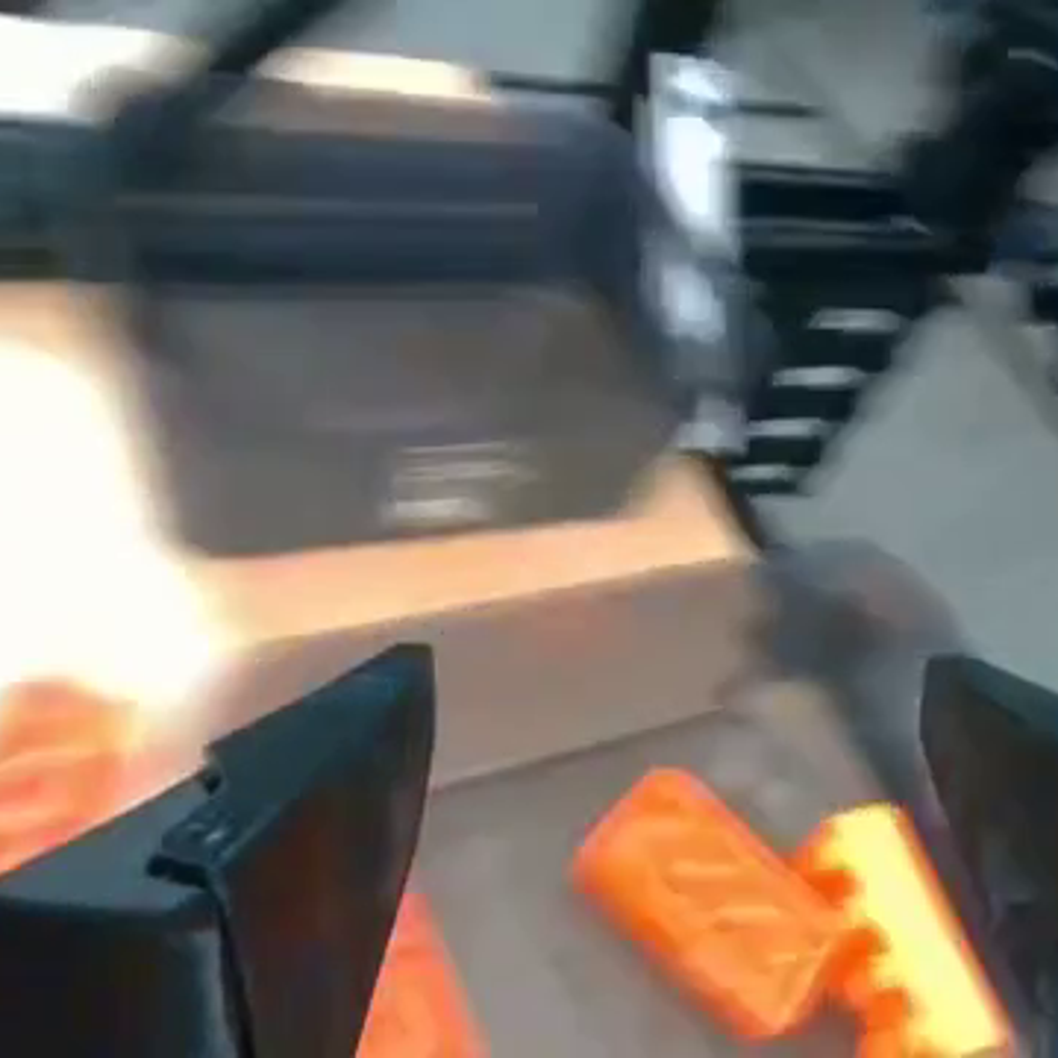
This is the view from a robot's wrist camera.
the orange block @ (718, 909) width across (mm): 41
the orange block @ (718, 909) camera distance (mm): 250
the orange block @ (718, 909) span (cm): 7.2
